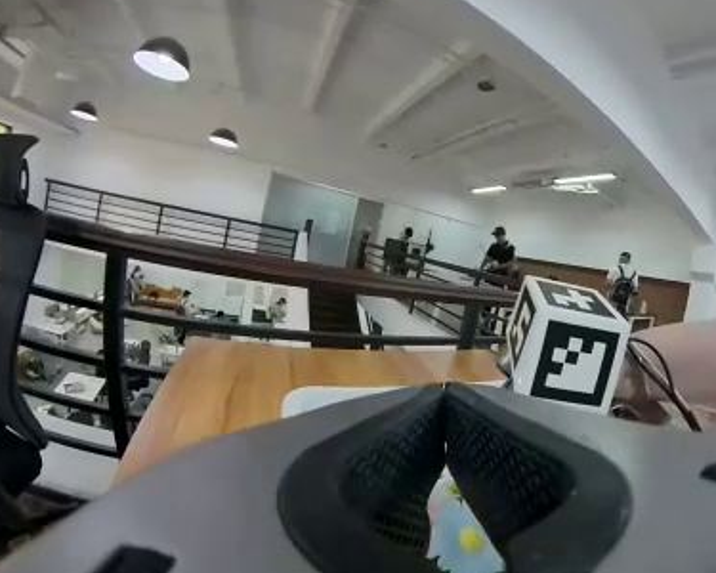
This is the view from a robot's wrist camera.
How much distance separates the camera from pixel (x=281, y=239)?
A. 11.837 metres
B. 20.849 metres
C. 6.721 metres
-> C.
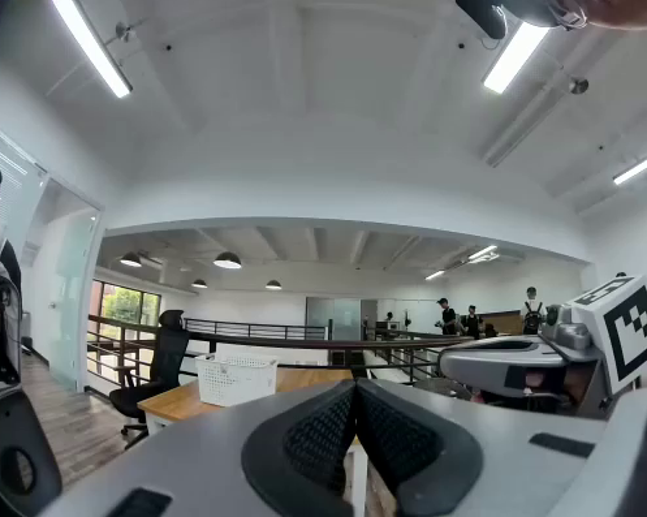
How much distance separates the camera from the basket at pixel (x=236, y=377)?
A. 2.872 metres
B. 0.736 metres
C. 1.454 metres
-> B.
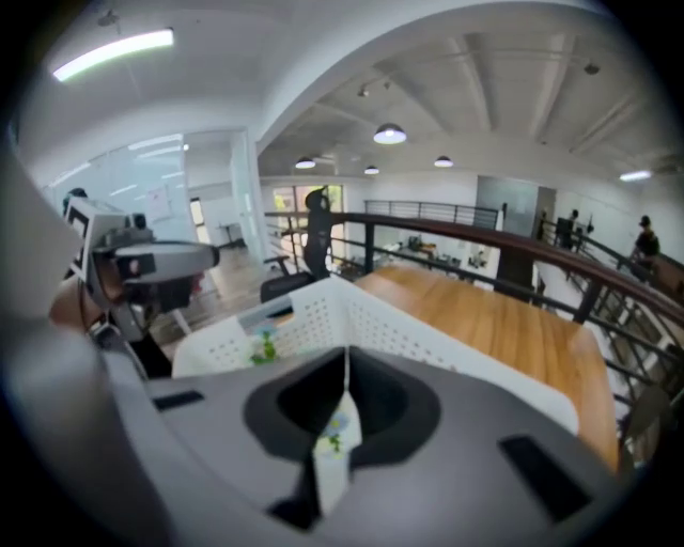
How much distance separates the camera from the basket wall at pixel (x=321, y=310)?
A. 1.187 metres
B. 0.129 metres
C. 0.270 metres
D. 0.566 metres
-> C.
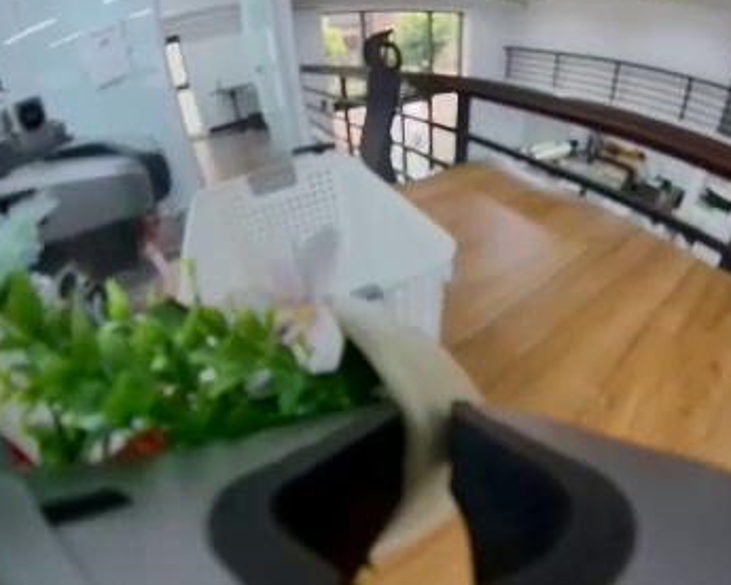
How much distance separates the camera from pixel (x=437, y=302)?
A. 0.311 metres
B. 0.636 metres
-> A.
